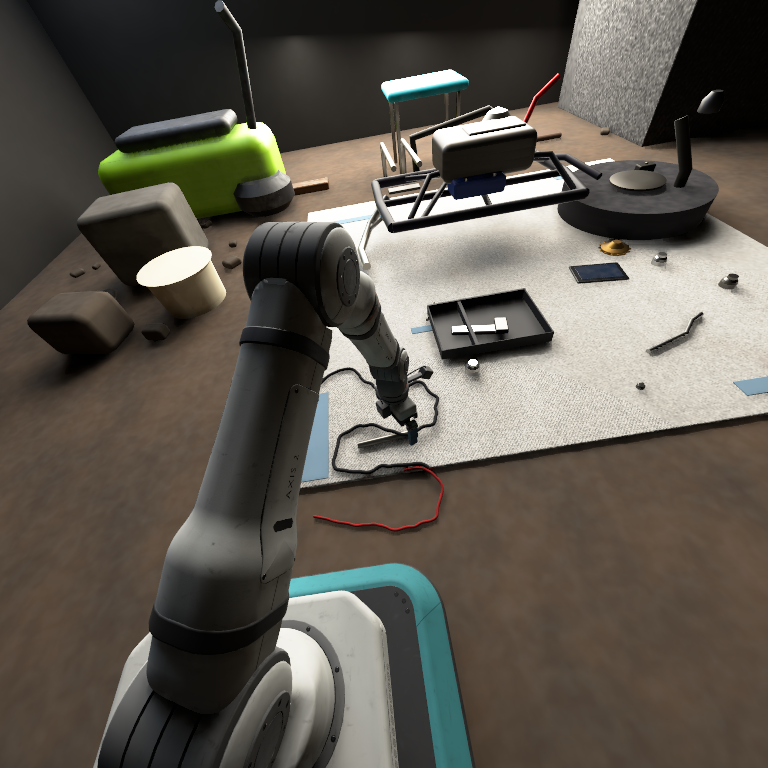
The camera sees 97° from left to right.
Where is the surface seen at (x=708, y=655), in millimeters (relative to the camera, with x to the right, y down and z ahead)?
(690, 577, 721)

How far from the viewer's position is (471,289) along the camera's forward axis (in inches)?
64.12

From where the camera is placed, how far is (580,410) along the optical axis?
1.126 meters

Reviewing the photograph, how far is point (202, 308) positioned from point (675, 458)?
2074 millimetres

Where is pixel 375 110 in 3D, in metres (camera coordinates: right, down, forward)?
(-0.086, -2.772, 3.437)

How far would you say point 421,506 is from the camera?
1.002 metres

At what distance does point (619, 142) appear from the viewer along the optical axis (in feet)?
8.589

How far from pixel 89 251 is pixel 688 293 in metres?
3.729

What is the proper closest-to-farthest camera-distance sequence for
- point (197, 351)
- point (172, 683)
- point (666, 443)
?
point (172, 683)
point (666, 443)
point (197, 351)

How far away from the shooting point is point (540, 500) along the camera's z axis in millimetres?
970

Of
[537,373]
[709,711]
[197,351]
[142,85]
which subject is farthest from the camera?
[142,85]

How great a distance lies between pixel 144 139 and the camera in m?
2.287

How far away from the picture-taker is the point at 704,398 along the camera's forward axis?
1.097 m

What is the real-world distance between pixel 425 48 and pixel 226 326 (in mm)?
3368

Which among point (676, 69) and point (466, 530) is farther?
point (676, 69)

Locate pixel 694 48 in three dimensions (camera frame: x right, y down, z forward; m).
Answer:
(1.934, -2.089, 2.112)

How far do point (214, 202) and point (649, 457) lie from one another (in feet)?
9.866

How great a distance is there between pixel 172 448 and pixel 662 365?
1798mm

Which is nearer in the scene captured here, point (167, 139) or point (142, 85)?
point (167, 139)

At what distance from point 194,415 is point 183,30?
11.898 feet

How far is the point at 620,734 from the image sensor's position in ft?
2.181

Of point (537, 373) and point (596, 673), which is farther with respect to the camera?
point (537, 373)

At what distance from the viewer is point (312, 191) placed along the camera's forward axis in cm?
274.2
